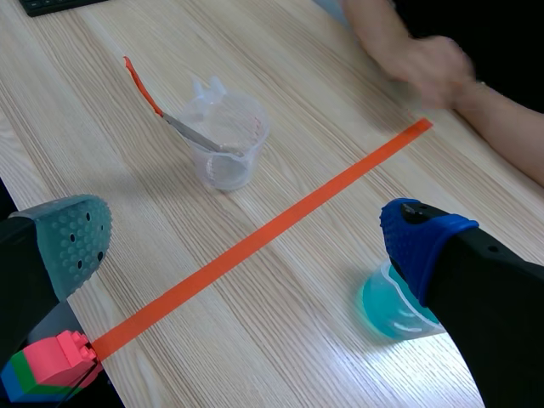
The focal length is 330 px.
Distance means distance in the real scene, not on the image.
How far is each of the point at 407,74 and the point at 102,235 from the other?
0.553m

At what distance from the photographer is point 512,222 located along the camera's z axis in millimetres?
455

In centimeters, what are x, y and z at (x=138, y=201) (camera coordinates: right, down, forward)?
(-16.4, -0.1, 39.4)

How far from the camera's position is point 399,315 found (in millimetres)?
301

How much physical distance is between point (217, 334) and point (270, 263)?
95mm

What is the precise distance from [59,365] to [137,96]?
0.352m

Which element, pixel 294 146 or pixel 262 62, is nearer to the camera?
pixel 294 146

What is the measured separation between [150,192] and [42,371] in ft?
0.677

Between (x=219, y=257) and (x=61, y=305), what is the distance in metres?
0.163

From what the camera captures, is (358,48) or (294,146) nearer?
(294,146)

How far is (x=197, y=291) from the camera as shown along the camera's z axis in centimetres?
35.2

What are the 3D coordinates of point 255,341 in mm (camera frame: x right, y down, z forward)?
(-22, 141, 336)

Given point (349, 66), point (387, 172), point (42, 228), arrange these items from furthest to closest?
point (349, 66), point (387, 172), point (42, 228)

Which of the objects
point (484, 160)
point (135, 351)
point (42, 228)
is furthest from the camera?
point (484, 160)

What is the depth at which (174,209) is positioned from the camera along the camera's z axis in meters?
0.396

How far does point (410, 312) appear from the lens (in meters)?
0.285

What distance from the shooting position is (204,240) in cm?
38.2

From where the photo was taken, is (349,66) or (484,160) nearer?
(484,160)

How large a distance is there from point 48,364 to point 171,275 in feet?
0.417

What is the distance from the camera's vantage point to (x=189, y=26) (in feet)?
1.861

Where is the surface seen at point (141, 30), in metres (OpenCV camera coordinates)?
(-0.225, -0.286, 0.545)

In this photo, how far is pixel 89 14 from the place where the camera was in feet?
1.795

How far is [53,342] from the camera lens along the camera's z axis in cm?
28.1
